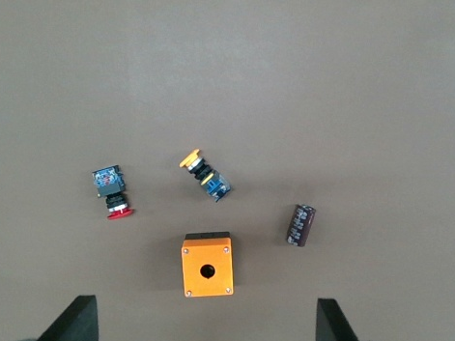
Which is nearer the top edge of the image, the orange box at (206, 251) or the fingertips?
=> The orange box at (206, 251).
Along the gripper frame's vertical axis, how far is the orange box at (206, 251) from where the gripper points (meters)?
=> Down by 0.10 meters.
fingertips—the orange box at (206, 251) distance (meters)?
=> 0.38 meters.
